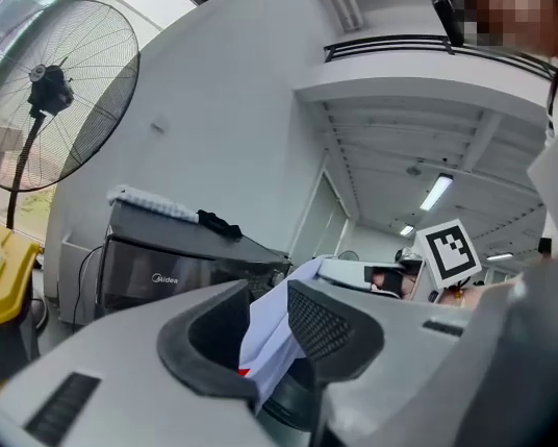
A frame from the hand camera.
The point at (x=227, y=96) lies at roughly 3 ft from the camera.
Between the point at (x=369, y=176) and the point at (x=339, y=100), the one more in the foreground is the point at (x=339, y=100).
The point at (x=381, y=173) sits 9 ft from the camera.
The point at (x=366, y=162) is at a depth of 8 ft.
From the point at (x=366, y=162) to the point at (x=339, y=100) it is 4 ft.
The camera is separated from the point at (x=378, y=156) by 7 ft.
